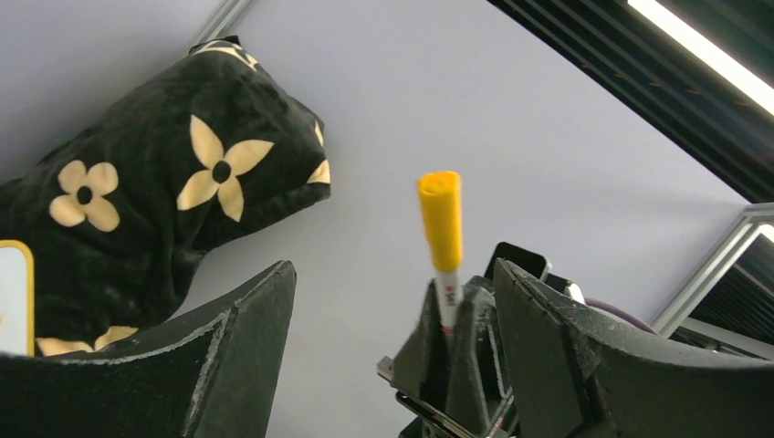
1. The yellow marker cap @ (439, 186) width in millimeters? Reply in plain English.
Somewhere near 12 millimetres.
